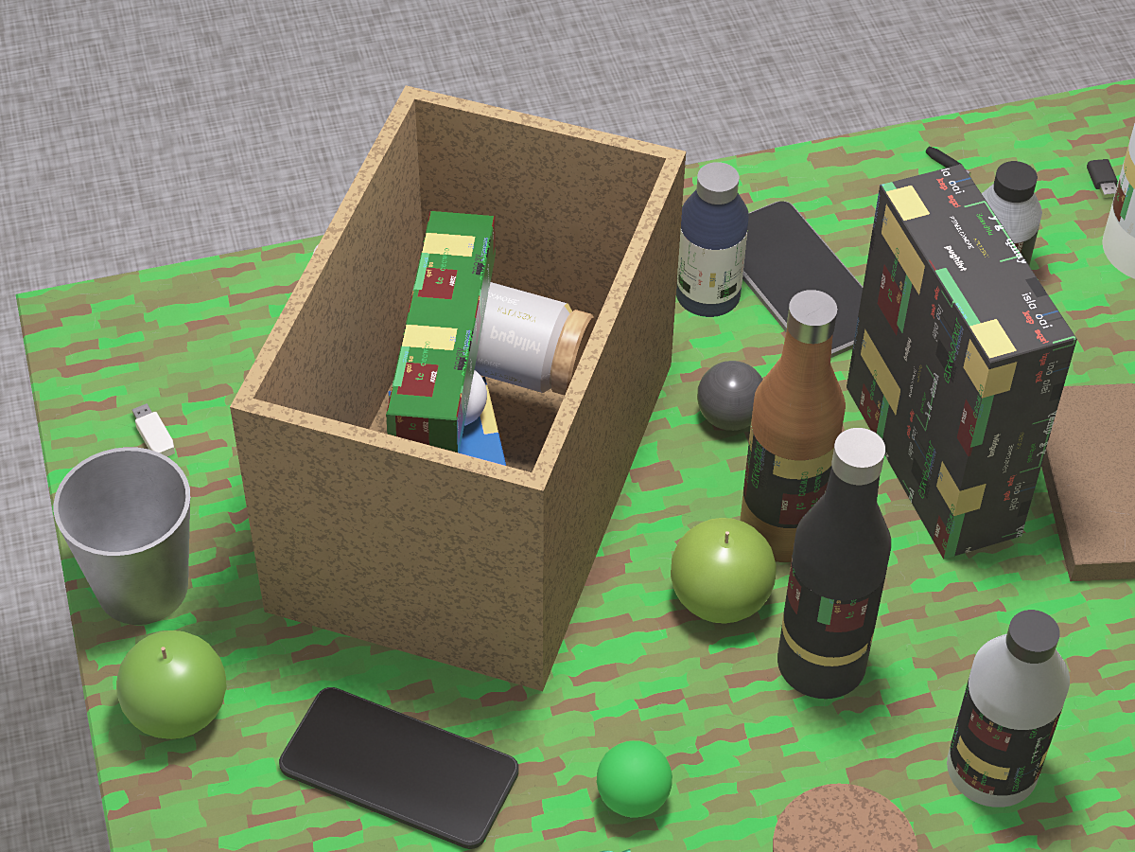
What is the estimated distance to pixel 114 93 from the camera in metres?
2.817

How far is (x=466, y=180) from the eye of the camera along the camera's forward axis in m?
1.580

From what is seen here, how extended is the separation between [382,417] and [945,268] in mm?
432

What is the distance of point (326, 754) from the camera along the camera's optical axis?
1.457 meters

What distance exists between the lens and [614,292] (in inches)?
56.12

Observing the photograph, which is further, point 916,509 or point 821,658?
point 916,509

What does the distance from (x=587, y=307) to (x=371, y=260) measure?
18.6 cm

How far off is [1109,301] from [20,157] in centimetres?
150.5

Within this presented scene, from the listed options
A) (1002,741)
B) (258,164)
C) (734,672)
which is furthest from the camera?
(258,164)

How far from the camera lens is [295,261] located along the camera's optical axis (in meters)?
1.739

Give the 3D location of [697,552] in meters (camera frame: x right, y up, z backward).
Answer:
(0.086, -0.084, -1.495)

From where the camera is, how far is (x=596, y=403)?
4.663 feet

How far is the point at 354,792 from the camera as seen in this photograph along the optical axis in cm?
143.9

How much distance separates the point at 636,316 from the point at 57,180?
1.422m

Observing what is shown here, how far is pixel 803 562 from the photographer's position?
140.0 cm

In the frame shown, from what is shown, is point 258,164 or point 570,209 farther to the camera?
point 258,164

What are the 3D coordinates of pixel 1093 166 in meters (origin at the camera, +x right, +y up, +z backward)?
(0.420, 0.207, -1.800)
